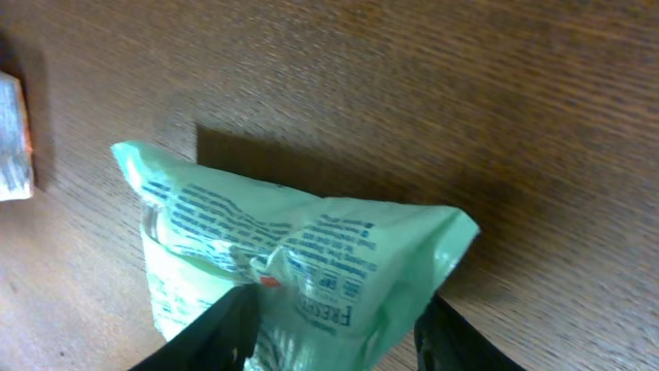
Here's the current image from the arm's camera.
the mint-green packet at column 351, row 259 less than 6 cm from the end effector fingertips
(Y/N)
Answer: Y.
